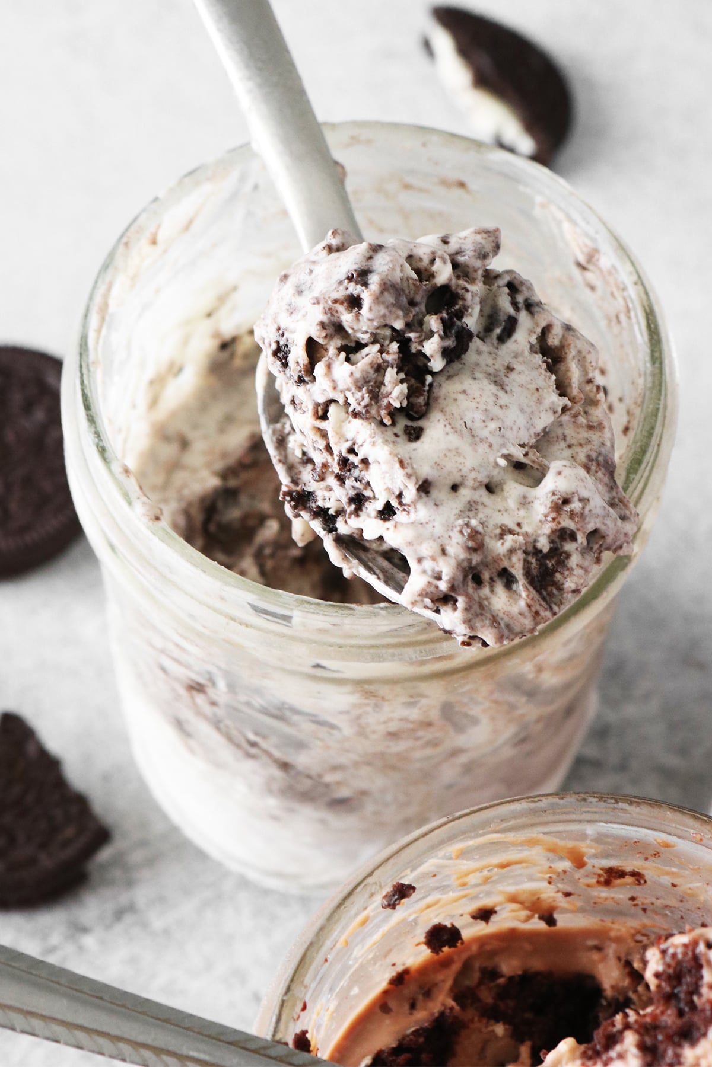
### How much is the distance from the jar rim at column 379, row 612 to the spot at column 172, row 78? [inches]
7.6

### camera to the scoop of ice cream at column 444, row 428 distance pls
[inches]
10.2

### camera to the jar rim at column 379, row 612 distance pls
[inches]
10.6

### Checking: how far is the halved oreo cookie at column 501, row 82 from the silver metal utensil at column 349, row 546? [inches]
6.8

### How far is the spot at column 288, row 655 located from the scoop of ice cream at column 444, row 428? [inches]
1.6

